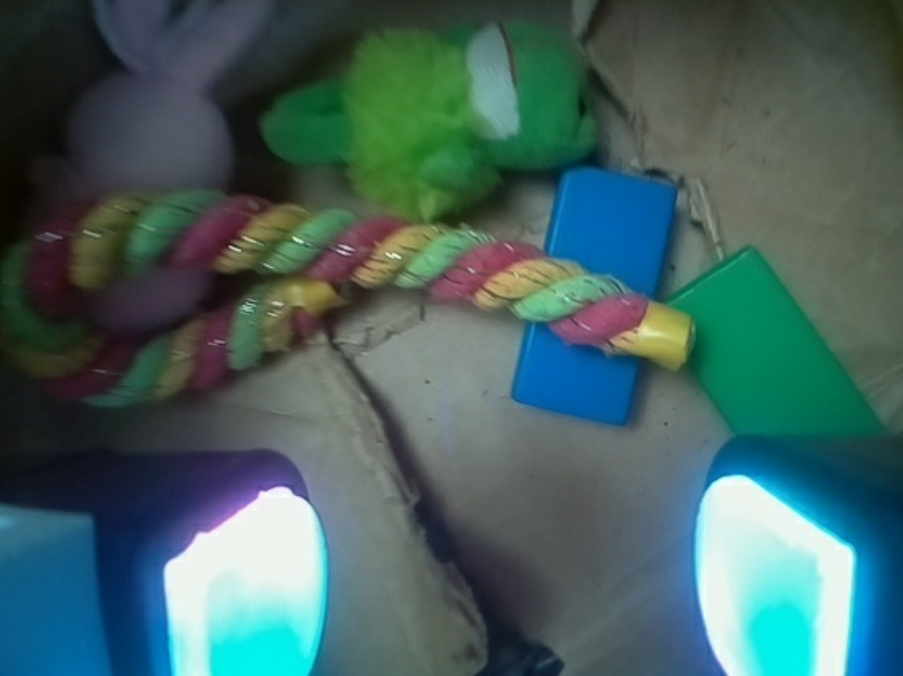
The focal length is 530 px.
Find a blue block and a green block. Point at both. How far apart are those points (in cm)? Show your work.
Blue block: at (612, 219), depth: about 13.8 cm
Green block: at (762, 363), depth: about 12.7 cm
Difference in the image plane: about 5.0 cm
Depth difference = 13.8 - 12.7 = 1.1 cm
Straight-line distance = sqrt(difference in the image plane^2 + depth difference^2) = sqrt(5.0^2 + 1.1^2) = 5.1 cm
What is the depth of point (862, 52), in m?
0.141
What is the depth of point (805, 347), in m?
0.124
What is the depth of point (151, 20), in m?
0.120
